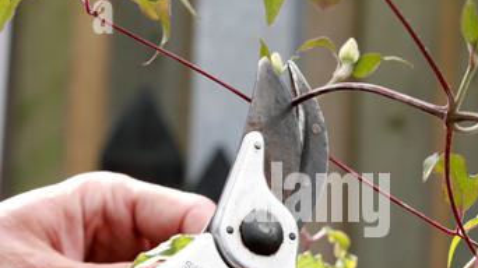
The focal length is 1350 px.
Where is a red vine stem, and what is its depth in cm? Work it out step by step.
Location: (392, 197)
Edge pixels: (329, 158), (456, 235)
Size in pixels = √((456 − 329)² + (235 − 158)²) = 149 px
Physical size ≈ 5.9 cm
Depth = focal length × physical size / size in pixels = 1350 × 5.9 / 149 = 53.5 cm
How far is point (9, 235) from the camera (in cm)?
68.4
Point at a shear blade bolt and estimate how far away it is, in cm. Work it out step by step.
Location: (262, 233)
Edge pixels: (248, 217), (277, 250)
Size in pixels = √((277 − 248)² + (250 − 217)²) = 44 px
Physical size ≈ 1.8 cm
Depth = focal length × physical size / size in pixels = 1350 × 1.8 / 44 = 55.2 cm
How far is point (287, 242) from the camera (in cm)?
55.7
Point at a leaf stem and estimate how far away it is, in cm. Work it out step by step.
Location: (376, 91)
Edge pixels: (297, 97), (446, 106)
Size in pixels = √((446 − 297)² + (106 − 97)²) = 149 px
Physical size ≈ 5.0 cm
Depth = focal length × physical size / size in pixels = 1350 × 5.0 / 149 = 45.3 cm
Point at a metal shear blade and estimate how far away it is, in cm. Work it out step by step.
Location: (290, 138)
Edge pixels: (267, 59), (306, 221)
Size in pixels = √((306 − 267)² + (221 − 59)²) = 167 px
Physical size ≈ 7.0 cm
Depth = focal length × physical size / size in pixels = 1350 × 7.0 / 167 = 56.6 cm
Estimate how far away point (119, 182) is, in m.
0.74
